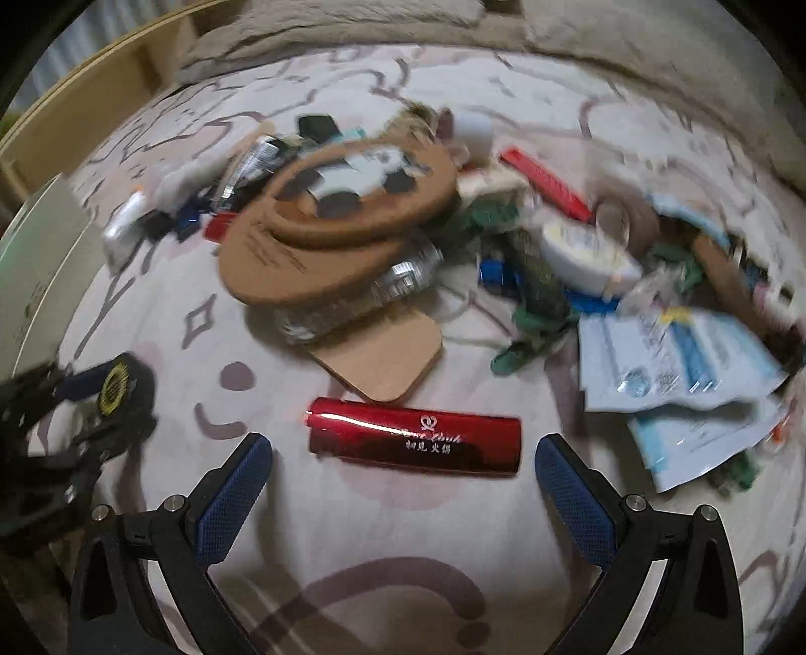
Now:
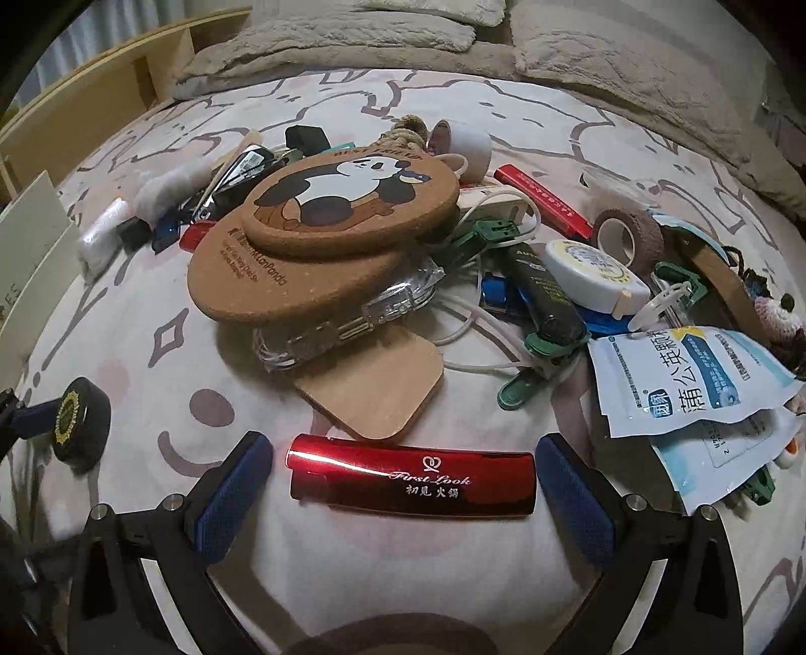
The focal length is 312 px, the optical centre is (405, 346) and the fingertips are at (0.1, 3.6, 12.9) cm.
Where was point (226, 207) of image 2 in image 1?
[245, 199]
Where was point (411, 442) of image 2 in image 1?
[412, 403]
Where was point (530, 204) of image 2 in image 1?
[529, 190]
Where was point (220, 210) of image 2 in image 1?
[240, 202]
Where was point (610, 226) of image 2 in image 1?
[609, 209]
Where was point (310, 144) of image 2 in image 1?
[321, 133]
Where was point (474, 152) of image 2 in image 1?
[476, 141]
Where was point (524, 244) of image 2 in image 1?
[521, 229]
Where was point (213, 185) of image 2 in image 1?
[229, 174]
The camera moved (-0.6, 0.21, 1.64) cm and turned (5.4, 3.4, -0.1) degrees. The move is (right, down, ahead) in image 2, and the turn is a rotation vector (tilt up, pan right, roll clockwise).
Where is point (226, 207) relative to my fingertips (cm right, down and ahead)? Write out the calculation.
In image 1: (245, 199)
Lens distortion: too large to triangulate
Depth ≈ 13.8 cm
Right of the camera ≈ -9.9 cm
Down from the camera ≈ -7.6 cm
From the fingertips = (right, down, depth) - fingertips = (-9.9, -7.6, 13.8) - (0.1, 3.6, 12.9) = (-10.0, -11.2, 0.9) cm
Would the fingertips close on that exact spot? no
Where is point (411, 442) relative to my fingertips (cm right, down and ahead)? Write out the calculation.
In image 1: (412, 403)
Lens distortion: small
Corrected for the turn = (412, 403) rotated by (-5.4, -3.4, 0.1) degrees = (393, 434)
Parallax in x = 393 - 411 = -18 px
Pixels from centre = 393 - 405 = -12 px
Depth = (focal length · move right - pixels from centre · move ahead) / parallax = (312 · (-0.6) - (-12) · 1.64) / (-18) = (-187.2 - (-19.68)) / (-18) = -167.52 / (-18) = 9.3 cm
Right of the camera = (x - centre x) · depth / focal length = (411 - 405) · 9.3 / 312 = 0.2 cm
Down from the camera = (y - centre y) · depth / focal length = (442 - 346) · 9.3 / 312 = 2.9 cm
From the fingertips = (right, down, depth) - fingertips = (0.2, 2.9, 9.3) - (0.1, 3.6, 12.9) = (0.1, -0.7, -3.6) cm
Would the fingertips close on that exact spot? maybe
